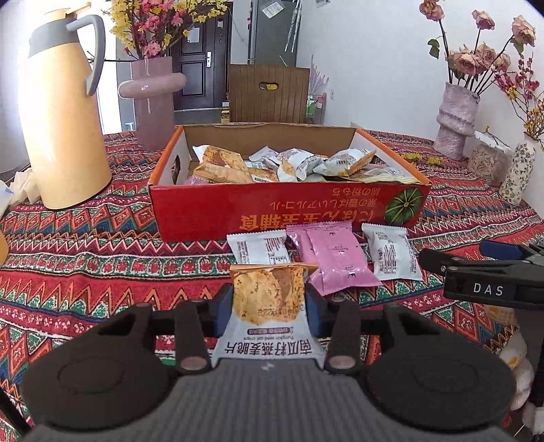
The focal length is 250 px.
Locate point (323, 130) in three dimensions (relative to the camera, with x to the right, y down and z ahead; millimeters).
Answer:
(100, -178, 436)

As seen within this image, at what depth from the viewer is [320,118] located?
2061 mm

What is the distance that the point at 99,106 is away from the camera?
206.1 centimetres

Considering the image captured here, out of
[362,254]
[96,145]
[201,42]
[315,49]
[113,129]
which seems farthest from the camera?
[201,42]

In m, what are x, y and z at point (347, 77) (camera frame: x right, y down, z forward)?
(0.560, -1.059, 1.510)

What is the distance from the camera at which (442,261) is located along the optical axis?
162 millimetres

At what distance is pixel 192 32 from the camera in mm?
3397

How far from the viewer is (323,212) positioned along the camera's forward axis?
0.266 m

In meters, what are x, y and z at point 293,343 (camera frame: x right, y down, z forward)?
(0.011, 0.050, 0.101)

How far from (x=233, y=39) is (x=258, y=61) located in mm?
1830

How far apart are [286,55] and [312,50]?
1.983 feet

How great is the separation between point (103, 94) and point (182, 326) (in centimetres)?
295.7

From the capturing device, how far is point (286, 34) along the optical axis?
7.752ft

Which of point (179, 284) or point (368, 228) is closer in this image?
point (179, 284)

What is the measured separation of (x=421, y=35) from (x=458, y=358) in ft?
4.317

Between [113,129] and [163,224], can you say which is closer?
[163,224]

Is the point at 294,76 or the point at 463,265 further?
the point at 294,76

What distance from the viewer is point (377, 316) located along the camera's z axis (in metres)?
0.089

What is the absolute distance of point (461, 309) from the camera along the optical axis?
198 mm

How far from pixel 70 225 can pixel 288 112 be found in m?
1.124

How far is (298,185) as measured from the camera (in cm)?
23.8

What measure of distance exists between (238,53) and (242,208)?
15.173 feet

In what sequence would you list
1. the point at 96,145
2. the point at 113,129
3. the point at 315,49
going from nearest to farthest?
1. the point at 96,145
2. the point at 315,49
3. the point at 113,129
